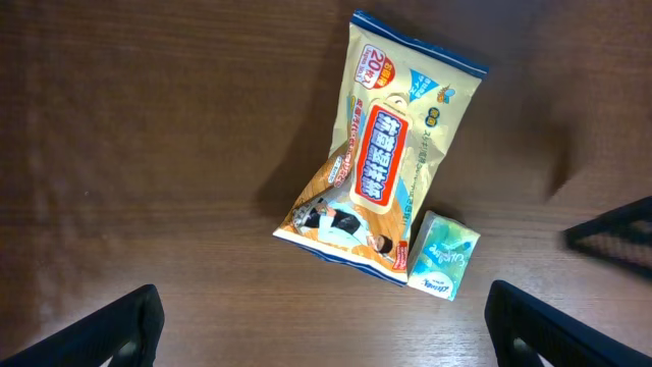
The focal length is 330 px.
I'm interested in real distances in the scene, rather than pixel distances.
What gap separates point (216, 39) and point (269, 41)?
0.049m

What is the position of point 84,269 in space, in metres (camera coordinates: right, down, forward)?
(-0.238, 0.083, 0.319)

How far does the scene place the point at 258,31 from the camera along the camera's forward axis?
0.312 m

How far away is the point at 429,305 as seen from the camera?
0.353 meters

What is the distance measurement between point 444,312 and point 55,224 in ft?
1.317

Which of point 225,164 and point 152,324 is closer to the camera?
point 152,324

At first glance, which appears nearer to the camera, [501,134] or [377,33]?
[377,33]

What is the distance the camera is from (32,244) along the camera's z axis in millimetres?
313

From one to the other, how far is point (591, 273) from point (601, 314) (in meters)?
0.051

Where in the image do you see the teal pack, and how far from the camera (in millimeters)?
(444, 254), 318 millimeters

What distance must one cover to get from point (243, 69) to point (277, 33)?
47mm

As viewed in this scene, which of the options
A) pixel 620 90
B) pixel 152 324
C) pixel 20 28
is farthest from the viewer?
pixel 620 90

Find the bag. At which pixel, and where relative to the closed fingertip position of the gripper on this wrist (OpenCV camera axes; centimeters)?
[392, 184], offset (6.0, -3.4, 20.7)

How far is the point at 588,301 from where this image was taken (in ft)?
1.211

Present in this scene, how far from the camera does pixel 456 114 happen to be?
1.057ft

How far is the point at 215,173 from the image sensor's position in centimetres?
32.1

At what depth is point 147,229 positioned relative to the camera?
32.1 cm

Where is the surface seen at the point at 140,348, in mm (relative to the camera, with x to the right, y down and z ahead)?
(-48, 42, 84)

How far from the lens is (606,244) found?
0.767 feet
